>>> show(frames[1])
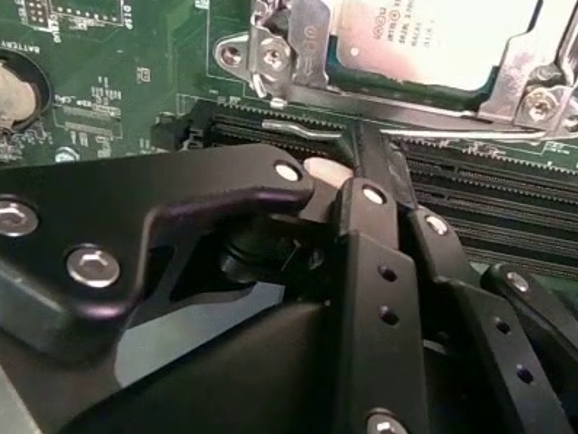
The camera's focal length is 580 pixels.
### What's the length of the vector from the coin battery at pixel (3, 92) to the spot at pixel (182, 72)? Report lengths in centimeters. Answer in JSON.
{"answer_cm": 5.4}

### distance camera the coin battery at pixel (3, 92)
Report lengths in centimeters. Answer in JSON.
{"answer_cm": 17.3}

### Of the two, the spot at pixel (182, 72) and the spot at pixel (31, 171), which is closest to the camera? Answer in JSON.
{"answer": "spot at pixel (31, 171)"}

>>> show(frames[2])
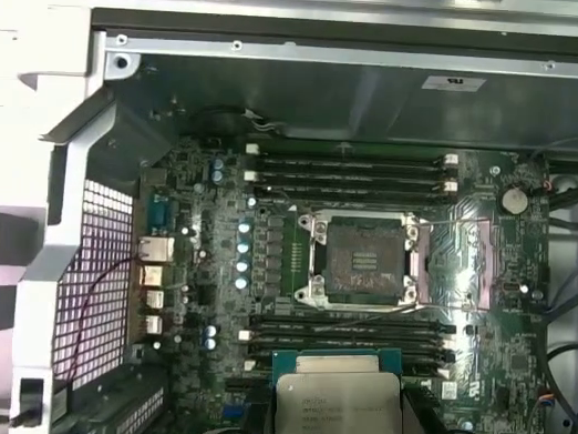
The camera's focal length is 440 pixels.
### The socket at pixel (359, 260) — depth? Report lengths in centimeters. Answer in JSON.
{"answer_cm": 32.9}

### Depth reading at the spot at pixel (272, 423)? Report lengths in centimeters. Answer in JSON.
{"answer_cm": 13.6}

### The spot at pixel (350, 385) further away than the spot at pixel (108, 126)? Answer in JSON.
{"answer": false}

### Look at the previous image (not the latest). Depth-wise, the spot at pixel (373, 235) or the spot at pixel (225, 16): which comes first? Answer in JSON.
{"answer": "spot at pixel (373, 235)"}

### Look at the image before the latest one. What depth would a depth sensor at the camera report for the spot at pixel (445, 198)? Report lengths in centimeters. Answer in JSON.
{"answer_cm": 17.3}

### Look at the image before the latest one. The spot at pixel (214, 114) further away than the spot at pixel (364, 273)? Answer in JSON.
{"answer": true}

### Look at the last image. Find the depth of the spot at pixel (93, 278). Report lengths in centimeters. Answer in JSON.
{"answer_cm": 24.5}

